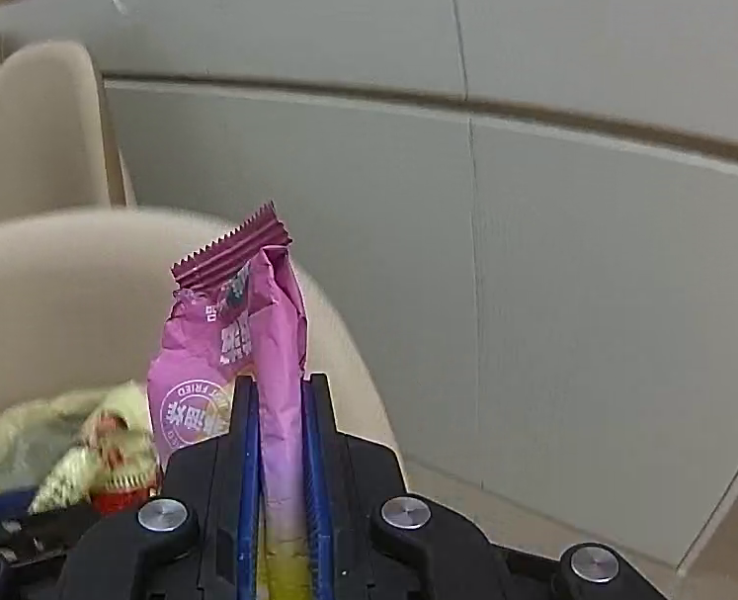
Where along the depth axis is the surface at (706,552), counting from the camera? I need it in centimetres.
92 cm
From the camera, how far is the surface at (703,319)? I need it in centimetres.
61 cm
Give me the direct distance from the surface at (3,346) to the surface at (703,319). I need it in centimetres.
66 cm
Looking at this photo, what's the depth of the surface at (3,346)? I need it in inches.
13 in
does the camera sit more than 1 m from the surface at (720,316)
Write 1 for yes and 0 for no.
0
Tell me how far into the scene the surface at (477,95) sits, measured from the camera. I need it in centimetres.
61 cm
